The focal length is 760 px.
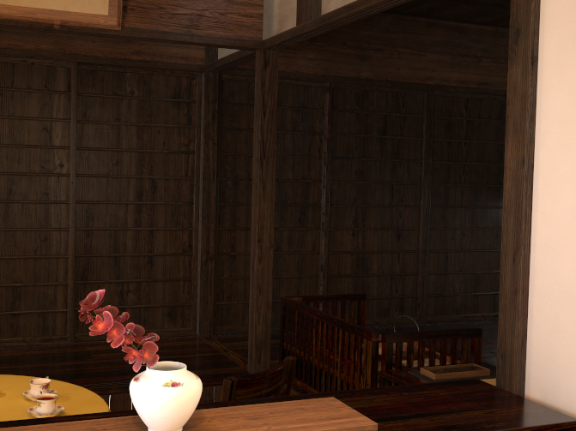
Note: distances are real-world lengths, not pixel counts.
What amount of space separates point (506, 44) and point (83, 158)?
12.5 feet

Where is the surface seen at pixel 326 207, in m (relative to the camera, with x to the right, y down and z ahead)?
(0.31, -0.06, 6.13)

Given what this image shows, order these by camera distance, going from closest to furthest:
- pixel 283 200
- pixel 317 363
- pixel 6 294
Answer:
pixel 317 363
pixel 6 294
pixel 283 200

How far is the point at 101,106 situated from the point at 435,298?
324cm

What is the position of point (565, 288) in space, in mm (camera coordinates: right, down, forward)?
(852, 224, 2366)

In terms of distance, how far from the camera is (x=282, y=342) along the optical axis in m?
4.58

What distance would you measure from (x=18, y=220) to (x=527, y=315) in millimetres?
3785

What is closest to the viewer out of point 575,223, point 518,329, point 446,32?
point 575,223

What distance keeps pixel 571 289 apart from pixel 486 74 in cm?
466

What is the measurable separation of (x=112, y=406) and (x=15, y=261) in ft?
4.78

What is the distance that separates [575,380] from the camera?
2.33 m

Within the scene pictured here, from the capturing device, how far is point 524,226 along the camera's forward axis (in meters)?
2.49

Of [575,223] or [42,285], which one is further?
[42,285]

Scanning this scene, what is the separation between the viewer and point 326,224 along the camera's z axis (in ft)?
20.2

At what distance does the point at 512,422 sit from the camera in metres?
2.21

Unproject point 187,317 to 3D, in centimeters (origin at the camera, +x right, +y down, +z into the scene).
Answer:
(-77, 78, 578)

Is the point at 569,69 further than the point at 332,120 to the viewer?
No

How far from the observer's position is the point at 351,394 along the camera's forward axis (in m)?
2.45

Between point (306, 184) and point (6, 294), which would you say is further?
point (306, 184)

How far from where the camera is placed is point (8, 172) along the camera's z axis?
203 inches

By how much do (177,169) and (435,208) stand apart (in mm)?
2296

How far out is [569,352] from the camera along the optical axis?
7.71 ft

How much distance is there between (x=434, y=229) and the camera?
21.5 ft
